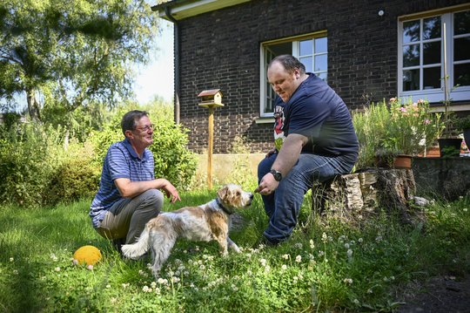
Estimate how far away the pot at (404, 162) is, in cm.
287.0
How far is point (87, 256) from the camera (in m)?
2.025
